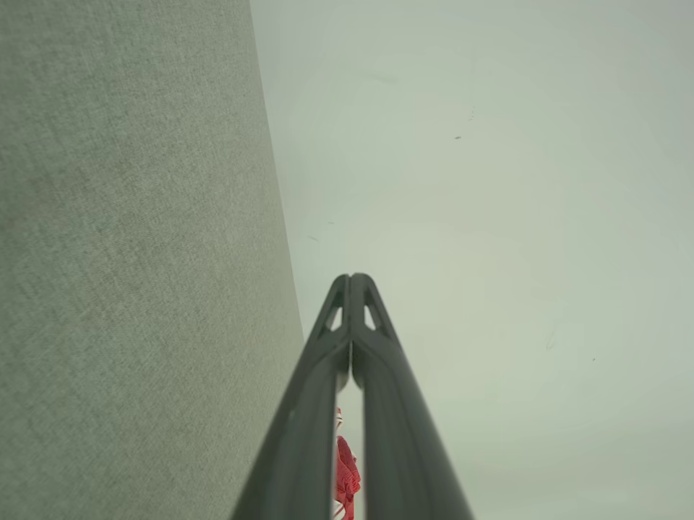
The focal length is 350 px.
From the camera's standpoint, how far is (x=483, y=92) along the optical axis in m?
0.442

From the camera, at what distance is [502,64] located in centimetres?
43.1

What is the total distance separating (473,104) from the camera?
44.7 centimetres

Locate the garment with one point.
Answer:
[346, 473]

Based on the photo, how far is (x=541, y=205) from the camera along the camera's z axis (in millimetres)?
492

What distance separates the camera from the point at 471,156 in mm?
464
